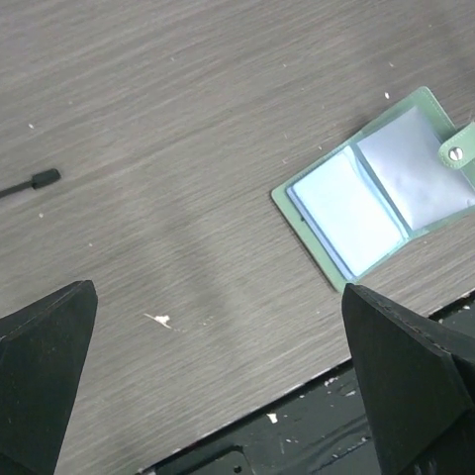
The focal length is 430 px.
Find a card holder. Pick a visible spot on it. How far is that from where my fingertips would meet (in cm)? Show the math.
Where the fingertips would meet: pixel (216, 291), depth ~ 14.9 cm
Card holder: pixel (399, 182), depth ~ 35.4 cm
Forward = object depth - fingertip depth = 35.4 - 14.9 = 20.5 cm
Right of the fingertips ~ 14.7 cm
Down from the fingertips ~ -6.5 cm
Total distance = sqrt(forward**2 + right**2 + down**2) = sqrt(20.5**2 + 14.7**2 + (-6.5)**2) = 26.0 cm
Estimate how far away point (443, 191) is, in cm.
33.5
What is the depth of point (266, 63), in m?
0.370
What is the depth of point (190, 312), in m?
0.347
